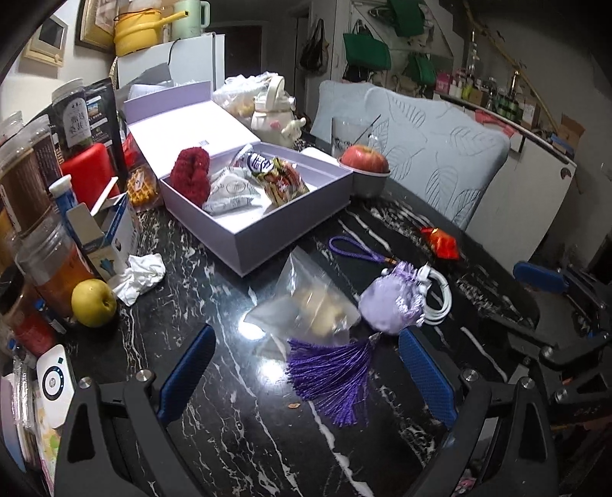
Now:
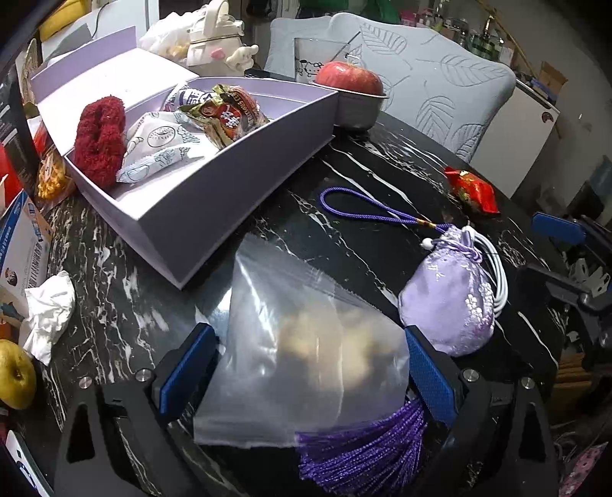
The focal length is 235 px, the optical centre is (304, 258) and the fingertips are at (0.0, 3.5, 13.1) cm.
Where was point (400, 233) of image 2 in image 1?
[375, 268]
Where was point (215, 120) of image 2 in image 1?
[273, 185]
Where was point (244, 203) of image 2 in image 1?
[284, 239]
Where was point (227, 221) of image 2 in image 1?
[273, 247]
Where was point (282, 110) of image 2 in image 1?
[316, 181]
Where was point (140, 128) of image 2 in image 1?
[222, 177]
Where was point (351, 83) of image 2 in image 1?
[363, 165]
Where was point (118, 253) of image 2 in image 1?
[201, 252]
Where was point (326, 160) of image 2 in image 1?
[340, 219]
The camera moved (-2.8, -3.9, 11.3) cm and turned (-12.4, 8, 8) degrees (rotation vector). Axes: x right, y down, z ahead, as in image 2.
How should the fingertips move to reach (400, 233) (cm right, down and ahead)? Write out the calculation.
Match in image 1: (375, 268)
Lens distortion: small
Corrected for the turn = (375, 268) rotated by (12.4, -8, -8) degrees = (339, 210)
Disparity in x = 339 - 400 = -61 px
Pixels from centre = 339 - 304 = 35 px
Depth = (focal length * move right - pixels from centre * move ahead) / disparity = (235 * (-2.8) - 35 * 11.3) / (-61) = (-658 - 395.5) / (-61) = -1053.5 / (-61) = 17.3 cm
Right of the camera: about 7.5 cm
Down from the camera: about -1.9 cm
Offset = (right, down, depth) - fingertips = (7.5, -1.9, 17.3) - (0.0, 3.5, 13.1) = (7.5, -5.4, 4.2) cm
Between the fingers? no
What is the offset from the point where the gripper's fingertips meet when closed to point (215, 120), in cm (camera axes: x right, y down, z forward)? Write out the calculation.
Match in image 1: (273, 185)
Lens distortion: too large to triangulate
Depth by eye: about 16.2 cm
Right of the camera: about -7.4 cm
Down from the camera: about -11.6 cm
Offset = (right, down, depth) - fingertips = (-7.4, -11.6, 16.2) - (0.0, 3.5, 13.1) = (-7.4, -15.1, 3.1) cm
Between the fingers? no
